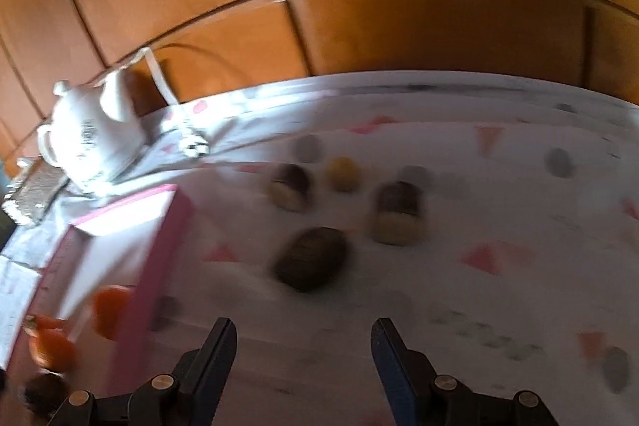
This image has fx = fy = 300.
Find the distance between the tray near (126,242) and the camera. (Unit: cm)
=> The camera is 26.6 centimeters from the tray near (126,242).
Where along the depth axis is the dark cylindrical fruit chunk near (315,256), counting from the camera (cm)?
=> Around 16.8 centimeters.
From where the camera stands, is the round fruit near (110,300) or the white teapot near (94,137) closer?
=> The round fruit is closer to the camera.
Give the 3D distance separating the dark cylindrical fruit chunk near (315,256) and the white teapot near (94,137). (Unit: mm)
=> The distance is about 386 millimeters.
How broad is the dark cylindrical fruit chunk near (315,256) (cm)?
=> roughly 4.4 centimeters
